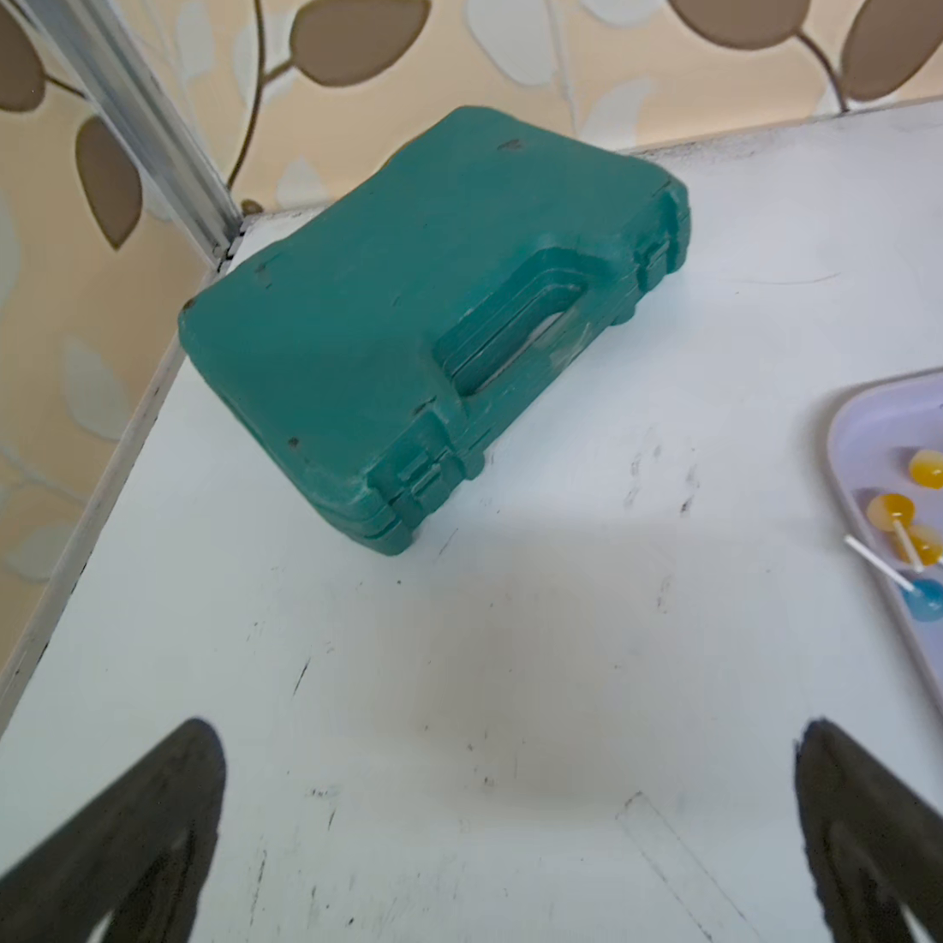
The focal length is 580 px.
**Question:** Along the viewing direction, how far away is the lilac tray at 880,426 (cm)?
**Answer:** The camera is 25.5cm from the lilac tray at 880,426.

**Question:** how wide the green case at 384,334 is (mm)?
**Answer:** Close to 235mm.

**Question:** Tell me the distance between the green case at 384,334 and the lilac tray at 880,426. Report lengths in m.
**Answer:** 0.230m

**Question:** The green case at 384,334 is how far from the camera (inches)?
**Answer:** 10.9in.

